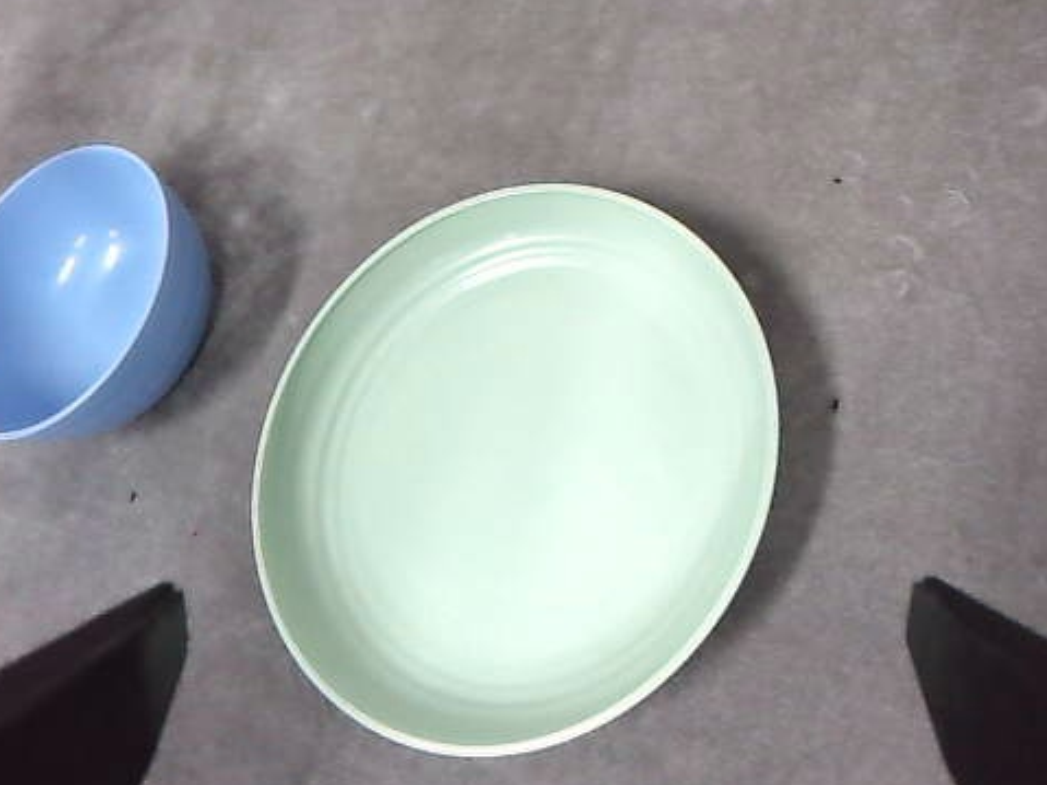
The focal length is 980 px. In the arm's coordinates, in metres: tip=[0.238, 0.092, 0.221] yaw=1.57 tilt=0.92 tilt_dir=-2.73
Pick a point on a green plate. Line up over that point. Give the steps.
Green plate: pixel (516, 455)
Where the gripper would land: (861, 750)
Gap right in the picture ≈ -0.107 m
Gap up in the picture ≈ 0.103 m
Picture right, in the arm's axes = (cos(yaw), sin(yaw)) = (cos(1.57), sin(1.57)) = (0.001, 1.000)
Picture up, in the arm's axes = (-sin(yaw), cos(yaw)) = (-1.000, 0.001)
Move = gap right × picture right + gap up × picture up = -0.107 × (0.001, 1.000) + 0.103 × (-1.000, 0.001) = (-0.103, -0.107) m
New position = tip + move = (0.238, 0.092) + (-0.103, -0.107) = (0.135, -0.015) m
Distance to move = √((-0.103)² + (-0.107)²) = 0.149 m
Lined up before moving (within 0.02 m)? 0.149 ≥ 0.02, so no
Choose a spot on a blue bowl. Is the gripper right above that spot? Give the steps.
Blue bowl: pixel (71, 318)
Where the gripper would land: (861, 750)
Gap right in the picture ≈ -0.333 m
Gap up in the picture ≈ 0.200 m
Picture right, in the arm's axes = (cos(yaw), sin(yaw)) = (cos(1.57), sin(1.57)) = (0.001, 1.000)
Picture up, in the arm's axes = (-sin(yaw), cos(yaw)) = (-1.000, 0.001)
Move = gap right × picture right + gap up × picture up = -0.333 × (0.001, 1.000) + 0.200 × (-1.000, 0.001) = (-0.200, -0.333) m
New position = tip + move = (0.238, 0.092) + (-0.200, -0.333) = (0.038, -0.241) m
Distance to move = √((-0.200)² + (-0.333)²) = 0.388 m
Lined up (within 0.02 m)? 0.388 ≥ 0.02, so no
